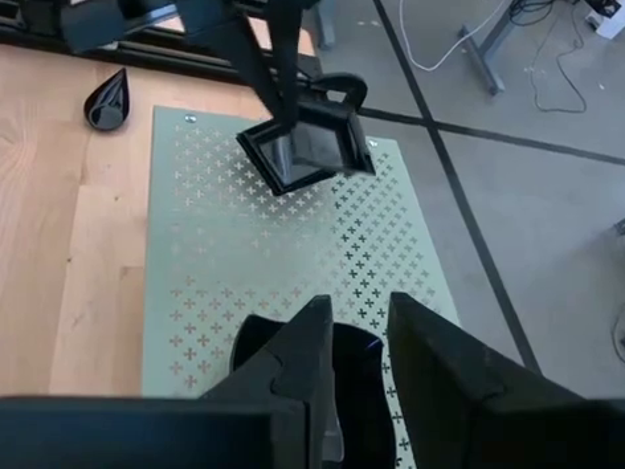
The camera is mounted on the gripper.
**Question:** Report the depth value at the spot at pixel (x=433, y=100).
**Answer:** 8.0 ft

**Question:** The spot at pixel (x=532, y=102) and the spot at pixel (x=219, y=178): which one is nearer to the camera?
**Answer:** the spot at pixel (x=219, y=178)

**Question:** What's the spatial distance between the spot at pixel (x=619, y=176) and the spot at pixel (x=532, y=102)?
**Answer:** 2.3 ft

